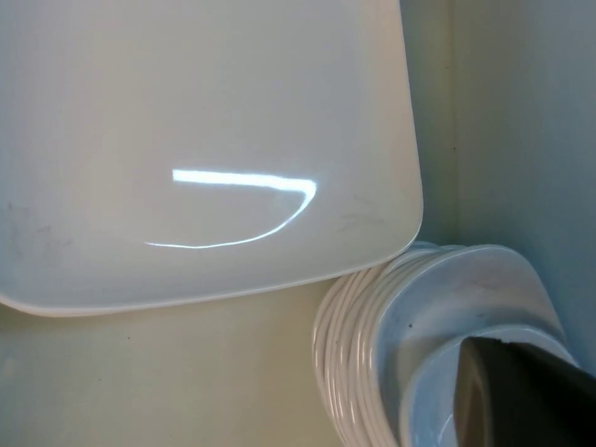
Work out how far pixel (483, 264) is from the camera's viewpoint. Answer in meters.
0.283 m.
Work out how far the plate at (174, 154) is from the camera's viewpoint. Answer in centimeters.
27.0 cm.
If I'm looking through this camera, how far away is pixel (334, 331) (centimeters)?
29.7 cm.
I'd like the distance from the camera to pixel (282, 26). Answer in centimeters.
29.5 cm.
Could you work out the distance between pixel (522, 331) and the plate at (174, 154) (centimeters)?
19.9 cm.
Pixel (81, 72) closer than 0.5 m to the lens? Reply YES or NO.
YES.
